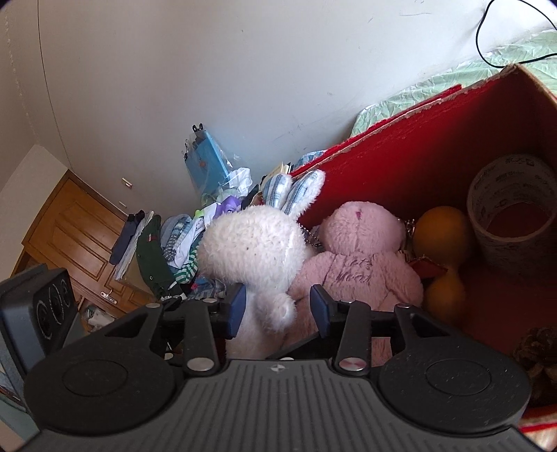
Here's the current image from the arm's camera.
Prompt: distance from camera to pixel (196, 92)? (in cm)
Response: 67.1 centimetres

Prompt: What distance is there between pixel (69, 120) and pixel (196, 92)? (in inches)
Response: 43.3 inches

